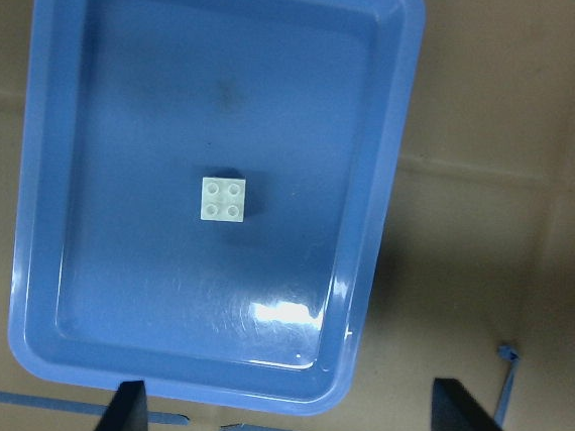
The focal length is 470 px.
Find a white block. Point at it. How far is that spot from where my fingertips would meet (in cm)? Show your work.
Where the fingertips would meet: at (291, 385), depth ≈ 16.0 cm
White block: at (224, 195), depth ≈ 34.7 cm
Forward = object depth - fingertip depth = 34.7 - 16.0 = 18.7 cm
Right of the fingertips ≈ -3.5 cm
Down from the fingertips ≈ -7.4 cm
Straight-line distance = √(forward² + right² + down²) = √(18.7² + (-3.5)² + (-7.4)²) = 20.4 cm
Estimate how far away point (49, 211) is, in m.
0.352
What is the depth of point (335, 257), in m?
0.375
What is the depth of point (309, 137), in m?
0.360
